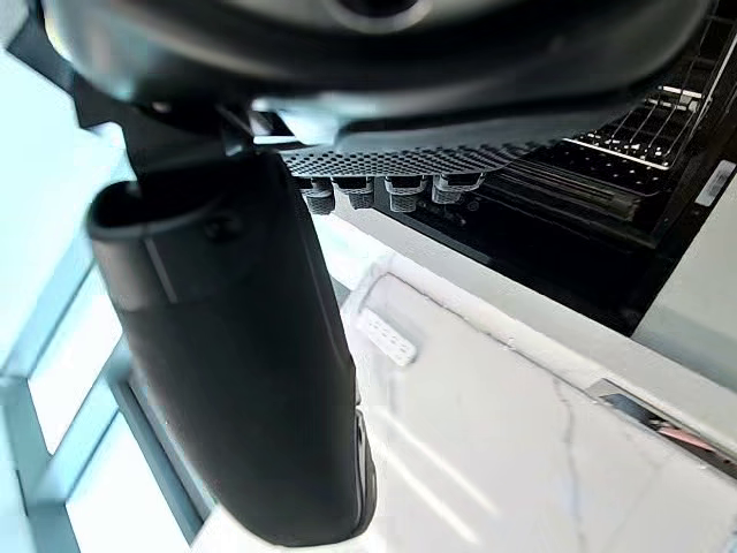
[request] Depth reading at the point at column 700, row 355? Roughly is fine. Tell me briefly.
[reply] Maybe 0.31 meters.
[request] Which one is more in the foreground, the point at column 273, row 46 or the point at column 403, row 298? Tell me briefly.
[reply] Looks like the point at column 273, row 46.
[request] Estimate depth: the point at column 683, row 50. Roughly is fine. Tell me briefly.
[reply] Maybe 0.05 meters.
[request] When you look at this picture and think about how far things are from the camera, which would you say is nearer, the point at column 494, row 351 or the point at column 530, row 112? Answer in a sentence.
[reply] The point at column 530, row 112 is closest.
